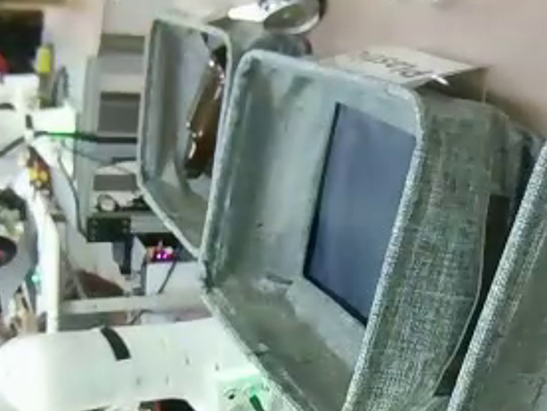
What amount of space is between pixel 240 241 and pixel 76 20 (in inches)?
78.26

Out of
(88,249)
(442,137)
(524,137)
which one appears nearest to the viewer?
(442,137)

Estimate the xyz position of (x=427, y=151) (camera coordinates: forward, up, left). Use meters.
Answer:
(0.378, 0.029, -0.081)

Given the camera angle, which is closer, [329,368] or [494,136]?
[494,136]

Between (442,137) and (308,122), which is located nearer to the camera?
(442,137)

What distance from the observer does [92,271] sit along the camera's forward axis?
9.987 ft

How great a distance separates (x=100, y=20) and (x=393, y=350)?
199.7 cm

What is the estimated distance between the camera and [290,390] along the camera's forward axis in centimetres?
49.3

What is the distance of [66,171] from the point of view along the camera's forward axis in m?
2.479

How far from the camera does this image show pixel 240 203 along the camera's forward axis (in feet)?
2.155

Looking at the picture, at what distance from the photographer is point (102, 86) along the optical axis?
2.358 meters

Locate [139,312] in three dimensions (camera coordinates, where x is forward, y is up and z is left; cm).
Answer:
(285.9, -42.0, 54.4)

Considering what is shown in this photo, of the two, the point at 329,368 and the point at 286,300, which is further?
the point at 286,300

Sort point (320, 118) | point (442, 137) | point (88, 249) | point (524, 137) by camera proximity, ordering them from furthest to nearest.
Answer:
point (88, 249), point (320, 118), point (524, 137), point (442, 137)

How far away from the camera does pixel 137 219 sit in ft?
8.254

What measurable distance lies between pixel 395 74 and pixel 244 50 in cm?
22.4

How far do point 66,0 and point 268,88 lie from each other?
6.367 feet

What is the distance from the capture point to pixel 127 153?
2538 mm

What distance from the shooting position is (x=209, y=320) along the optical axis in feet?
3.529

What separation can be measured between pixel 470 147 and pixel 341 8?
0.287m

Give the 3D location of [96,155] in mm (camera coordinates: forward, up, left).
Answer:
(2392, 175, 599)

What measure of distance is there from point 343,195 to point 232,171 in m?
0.102

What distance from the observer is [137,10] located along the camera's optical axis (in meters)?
3.194
